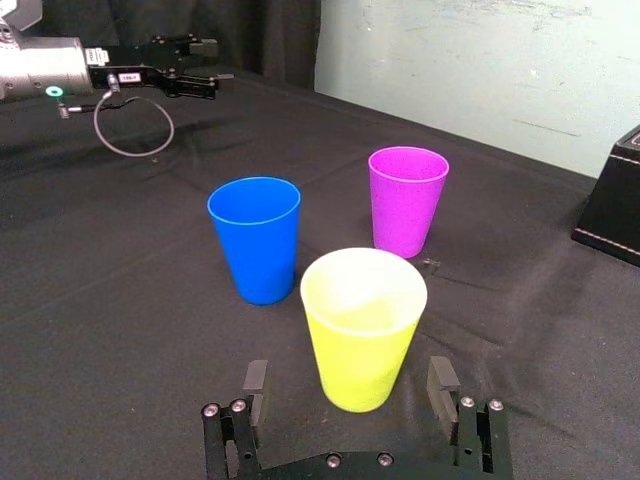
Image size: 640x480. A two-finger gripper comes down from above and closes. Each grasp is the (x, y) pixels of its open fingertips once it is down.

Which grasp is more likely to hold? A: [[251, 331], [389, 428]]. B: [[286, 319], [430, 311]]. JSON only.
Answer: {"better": "B", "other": "slips"}

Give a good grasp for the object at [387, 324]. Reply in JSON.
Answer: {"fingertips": [[285, 319], [439, 333]]}

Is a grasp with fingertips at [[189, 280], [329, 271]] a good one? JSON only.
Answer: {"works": false, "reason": "slips"}

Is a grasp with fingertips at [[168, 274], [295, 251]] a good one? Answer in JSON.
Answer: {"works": false, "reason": "finger_hits_object"}

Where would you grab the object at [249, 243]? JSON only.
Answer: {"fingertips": [[197, 260], [323, 243]]}

